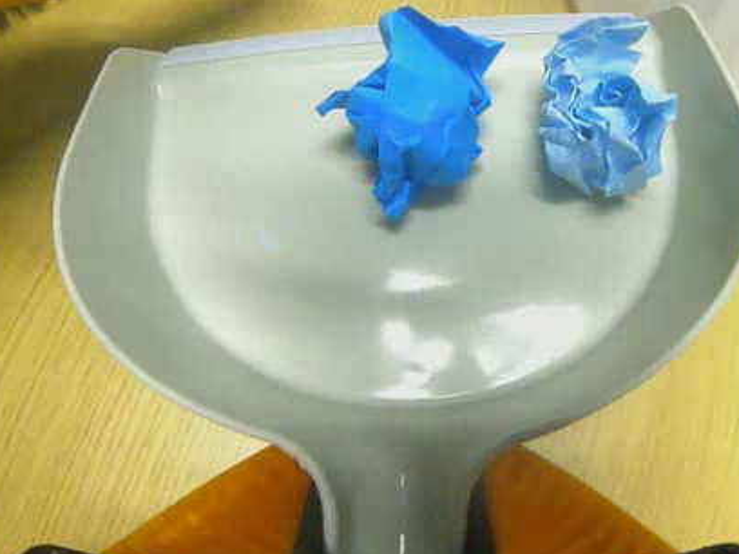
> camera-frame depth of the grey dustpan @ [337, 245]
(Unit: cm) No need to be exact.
Close to 18 centimeters.
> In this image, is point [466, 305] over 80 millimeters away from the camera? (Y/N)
Y
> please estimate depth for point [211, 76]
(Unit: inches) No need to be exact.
About 8 inches.
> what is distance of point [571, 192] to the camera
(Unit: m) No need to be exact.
Roughly 0.17 meters.
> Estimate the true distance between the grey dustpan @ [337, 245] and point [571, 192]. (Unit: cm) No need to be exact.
7 centimeters
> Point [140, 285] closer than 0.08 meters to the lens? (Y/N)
N
